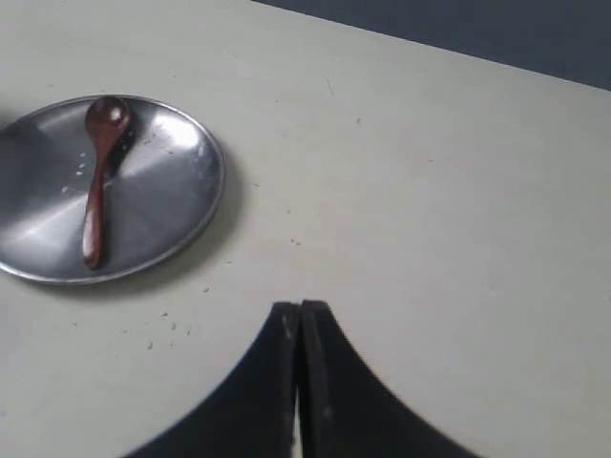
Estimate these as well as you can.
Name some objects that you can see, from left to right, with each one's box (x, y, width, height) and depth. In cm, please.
1. round metal tray: [0, 95, 225, 189]; 40.2 cm
2. brown wooden spoon: [82, 96, 49, 173]; 42.7 cm

